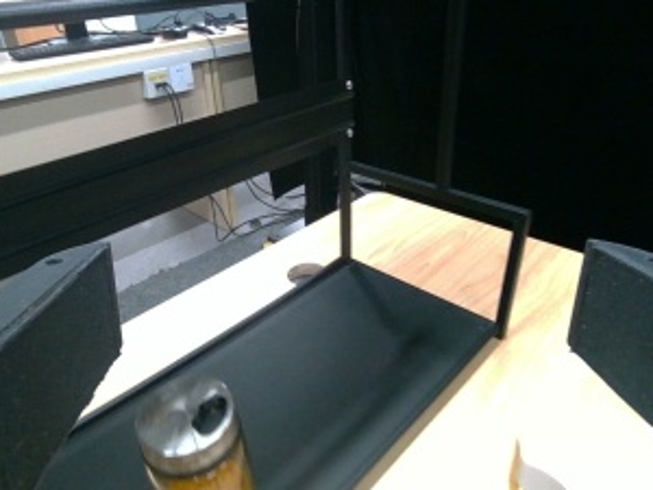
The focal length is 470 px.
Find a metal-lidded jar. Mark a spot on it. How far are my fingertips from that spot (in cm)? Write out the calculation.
Where the fingertips would meet: pixel (331, 260), depth ~ 11.4 cm
Metal-lidded jar: pixel (190, 436), depth ~ 23.9 cm
Forward = object depth - fingertip depth = 23.9 - 11.4 = 12.5 cm
Right of the fingertips ~ -6.1 cm
Down from the fingertips ~ 9.8 cm
Total distance = sqrt(forward**2 + right**2 + down**2) = sqrt(12.5**2 + (-6.1)**2 + 9.8**2) = 17.0 cm
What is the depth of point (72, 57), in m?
1.49
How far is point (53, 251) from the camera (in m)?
0.30
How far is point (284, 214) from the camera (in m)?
2.27
